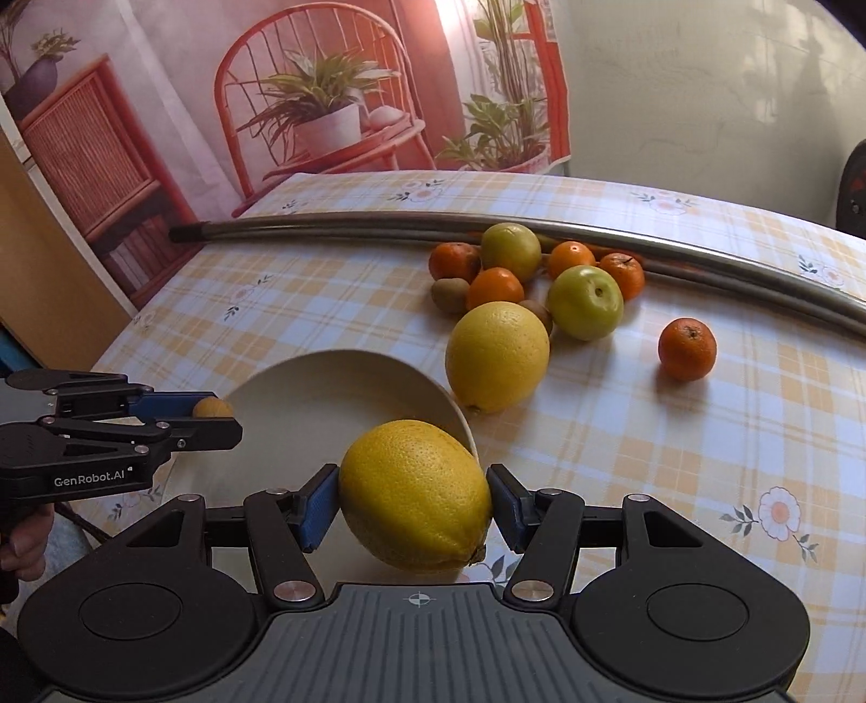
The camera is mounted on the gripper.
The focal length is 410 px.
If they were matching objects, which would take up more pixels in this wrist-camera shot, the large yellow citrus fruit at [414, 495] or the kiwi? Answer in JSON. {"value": "the large yellow citrus fruit"}
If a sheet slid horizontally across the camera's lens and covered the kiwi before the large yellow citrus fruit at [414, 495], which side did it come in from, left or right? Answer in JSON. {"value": "left"}
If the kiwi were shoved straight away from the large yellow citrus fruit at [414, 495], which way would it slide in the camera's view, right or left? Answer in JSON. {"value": "left"}
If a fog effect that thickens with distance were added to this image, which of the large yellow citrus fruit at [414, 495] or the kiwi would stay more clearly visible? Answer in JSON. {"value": "the large yellow citrus fruit"}
